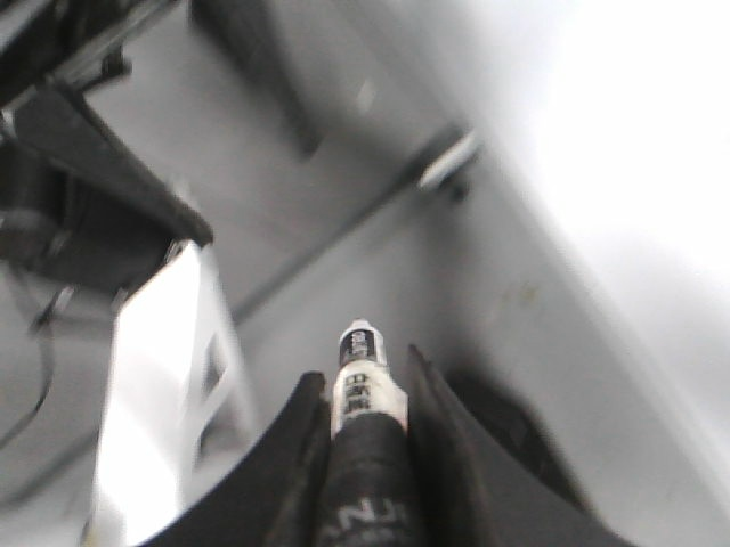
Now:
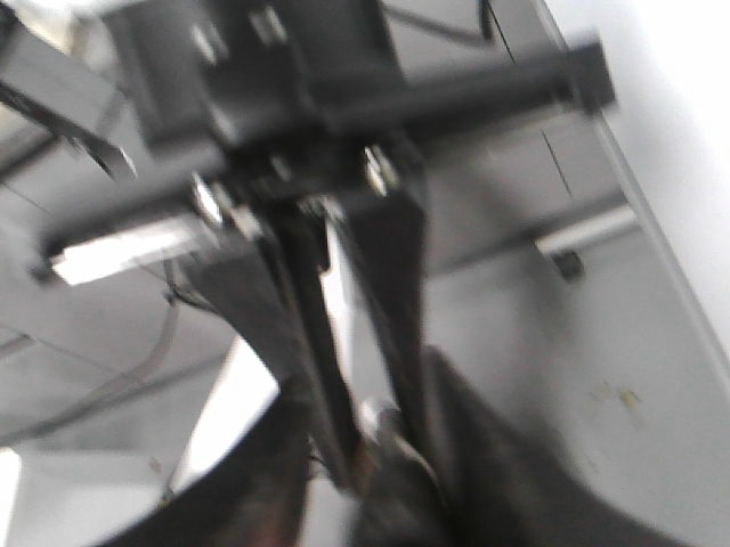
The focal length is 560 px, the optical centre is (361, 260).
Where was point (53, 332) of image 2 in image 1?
out of view
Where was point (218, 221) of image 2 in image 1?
out of view
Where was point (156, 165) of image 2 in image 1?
out of view
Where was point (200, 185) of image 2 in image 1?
out of view
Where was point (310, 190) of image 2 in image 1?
out of view
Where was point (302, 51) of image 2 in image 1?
out of view
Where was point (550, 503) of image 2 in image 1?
on the gripper
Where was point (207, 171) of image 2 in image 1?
out of view
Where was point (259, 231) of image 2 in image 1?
out of view
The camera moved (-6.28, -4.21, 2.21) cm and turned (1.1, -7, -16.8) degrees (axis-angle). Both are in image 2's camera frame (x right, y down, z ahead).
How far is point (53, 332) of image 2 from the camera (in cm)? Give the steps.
In image 1: out of view, so can't triangulate
Depth by eye ≈ 137.6 cm
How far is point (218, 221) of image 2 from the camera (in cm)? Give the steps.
In image 1: out of view, so can't triangulate
Depth by eye ≈ 14.1 cm
